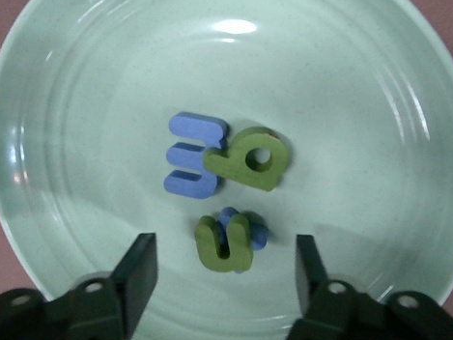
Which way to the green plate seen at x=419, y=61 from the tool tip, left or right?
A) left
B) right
B)
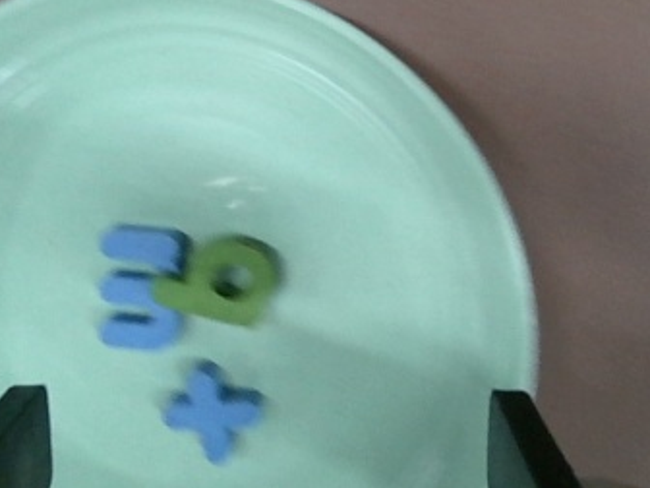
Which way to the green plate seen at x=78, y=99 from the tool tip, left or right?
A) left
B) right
A)
